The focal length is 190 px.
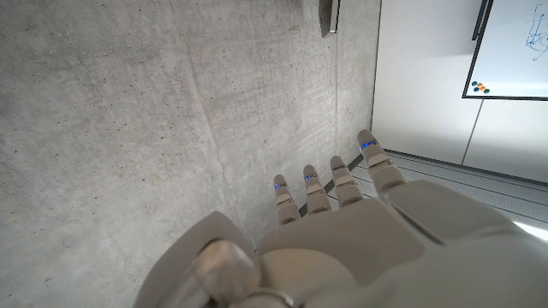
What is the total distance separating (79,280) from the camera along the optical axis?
0.757 meters

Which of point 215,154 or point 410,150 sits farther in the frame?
point 410,150

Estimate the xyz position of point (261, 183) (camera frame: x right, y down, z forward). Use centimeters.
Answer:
(-9.5, 13.2, 135.0)

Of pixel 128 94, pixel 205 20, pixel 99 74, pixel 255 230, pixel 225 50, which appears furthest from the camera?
pixel 255 230

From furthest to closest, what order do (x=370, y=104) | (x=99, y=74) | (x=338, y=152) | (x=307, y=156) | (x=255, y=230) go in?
1. (x=370, y=104)
2. (x=338, y=152)
3. (x=307, y=156)
4. (x=255, y=230)
5. (x=99, y=74)

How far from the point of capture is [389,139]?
2.321 metres

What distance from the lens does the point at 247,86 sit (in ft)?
3.568

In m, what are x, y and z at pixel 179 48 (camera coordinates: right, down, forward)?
(-0.408, -0.452, 0.811)

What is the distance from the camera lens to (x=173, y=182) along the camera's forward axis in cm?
92.7

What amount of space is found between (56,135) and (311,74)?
1387 millimetres

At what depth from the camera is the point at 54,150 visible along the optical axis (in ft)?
2.079

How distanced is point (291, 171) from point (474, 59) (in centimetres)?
152.0

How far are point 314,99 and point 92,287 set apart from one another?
5.318 feet

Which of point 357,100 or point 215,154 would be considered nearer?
point 215,154

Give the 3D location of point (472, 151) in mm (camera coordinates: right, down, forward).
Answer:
(1852, -98, 1782)

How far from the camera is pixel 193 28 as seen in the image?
83.1cm

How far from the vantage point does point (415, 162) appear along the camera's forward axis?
208.2 cm

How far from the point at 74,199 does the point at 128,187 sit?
0.160 meters

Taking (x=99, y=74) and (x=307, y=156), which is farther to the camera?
(x=307, y=156)

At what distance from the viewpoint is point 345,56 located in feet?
5.522

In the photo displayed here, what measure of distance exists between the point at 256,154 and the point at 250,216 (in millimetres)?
413

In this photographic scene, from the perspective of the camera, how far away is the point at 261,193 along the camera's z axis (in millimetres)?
1373

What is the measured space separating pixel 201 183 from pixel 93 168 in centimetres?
43.4
